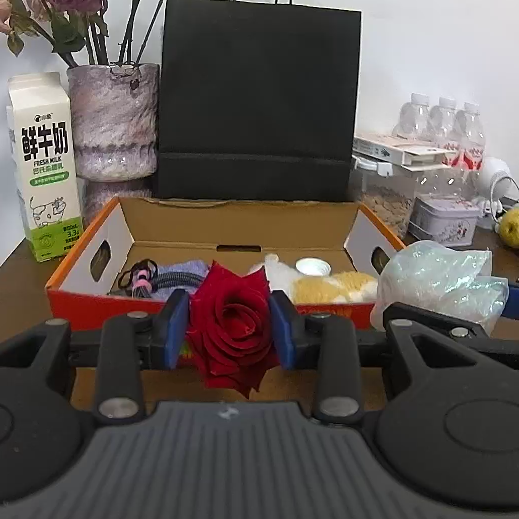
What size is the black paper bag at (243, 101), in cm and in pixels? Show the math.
Physical span: about 24.8 cm
Edge pixels: (159, 96), (355, 108)
Apparent span = sqrt((355 - 159)^2 + (108 - 96)^2) = 196 px
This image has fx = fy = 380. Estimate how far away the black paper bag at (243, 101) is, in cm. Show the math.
Depth = focal length * physical span / apparent span = 380 * 24.8 / 196 = 48.1 cm
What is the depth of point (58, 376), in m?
0.07
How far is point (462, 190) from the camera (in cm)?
59.2
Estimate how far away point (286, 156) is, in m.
0.48
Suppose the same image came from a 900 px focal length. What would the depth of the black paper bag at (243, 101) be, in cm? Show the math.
Depth = focal length * physical span / apparent span = 900 * 24.8 / 196 = 113.9 cm
